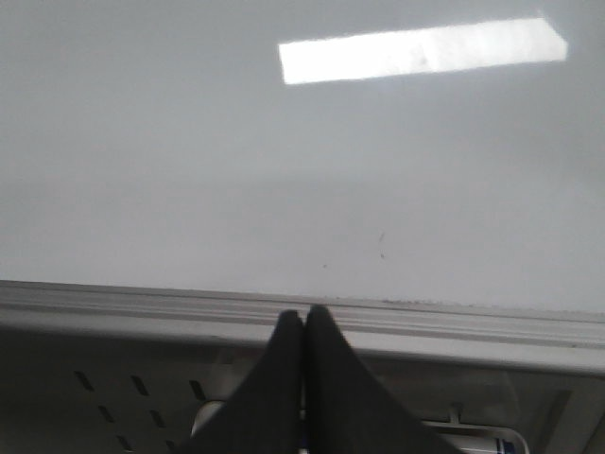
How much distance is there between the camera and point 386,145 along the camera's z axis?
196mm

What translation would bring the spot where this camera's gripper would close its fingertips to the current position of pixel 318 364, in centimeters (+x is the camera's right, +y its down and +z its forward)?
(0.2, -0.4, -3.0)

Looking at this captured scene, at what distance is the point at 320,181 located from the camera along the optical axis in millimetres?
201

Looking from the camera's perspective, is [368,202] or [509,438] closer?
[368,202]

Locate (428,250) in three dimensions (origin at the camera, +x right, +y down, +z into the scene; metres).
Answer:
(0.053, 0.014, 0.201)

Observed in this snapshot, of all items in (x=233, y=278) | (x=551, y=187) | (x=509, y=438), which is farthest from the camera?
(x=509, y=438)

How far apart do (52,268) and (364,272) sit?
0.148 m

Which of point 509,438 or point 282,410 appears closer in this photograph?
point 282,410

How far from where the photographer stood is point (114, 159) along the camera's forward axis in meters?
0.216

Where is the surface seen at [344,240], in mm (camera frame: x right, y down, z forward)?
(17, 10, 205)

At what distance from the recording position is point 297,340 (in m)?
0.095

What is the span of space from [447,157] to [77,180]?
169mm

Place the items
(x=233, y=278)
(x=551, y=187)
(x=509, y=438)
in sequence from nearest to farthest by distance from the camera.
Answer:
(x=551, y=187), (x=233, y=278), (x=509, y=438)

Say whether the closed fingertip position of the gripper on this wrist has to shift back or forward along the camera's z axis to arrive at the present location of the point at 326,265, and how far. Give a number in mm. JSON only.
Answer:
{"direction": "forward", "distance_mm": 91}

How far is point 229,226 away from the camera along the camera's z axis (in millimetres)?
211

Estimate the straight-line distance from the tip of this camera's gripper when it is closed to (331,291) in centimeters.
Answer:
9.2

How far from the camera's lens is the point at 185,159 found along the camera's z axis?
209mm

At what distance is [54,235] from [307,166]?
0.416 feet

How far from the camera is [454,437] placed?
0.911ft

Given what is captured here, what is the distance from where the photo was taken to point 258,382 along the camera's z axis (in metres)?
0.080

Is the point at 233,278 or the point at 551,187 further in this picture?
the point at 233,278

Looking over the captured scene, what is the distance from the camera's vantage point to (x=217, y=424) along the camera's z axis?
0.069m

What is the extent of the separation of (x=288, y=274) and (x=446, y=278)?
7.0cm

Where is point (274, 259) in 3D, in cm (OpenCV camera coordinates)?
(-1.4, 1.9, 21.0)

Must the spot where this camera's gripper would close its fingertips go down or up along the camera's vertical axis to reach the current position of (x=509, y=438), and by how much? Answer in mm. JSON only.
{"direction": "down", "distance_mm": 98}

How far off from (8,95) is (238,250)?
127mm
